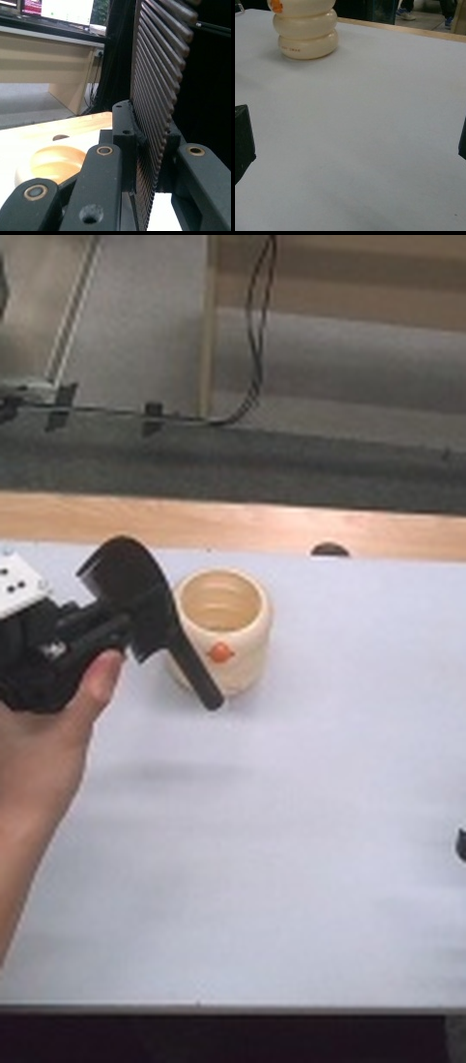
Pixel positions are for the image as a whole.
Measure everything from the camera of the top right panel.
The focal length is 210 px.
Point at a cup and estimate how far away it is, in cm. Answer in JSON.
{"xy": [306, 29], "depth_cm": 30.5}
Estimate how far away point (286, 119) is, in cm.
22.6
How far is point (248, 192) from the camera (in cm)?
16.1
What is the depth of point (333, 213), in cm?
14.4
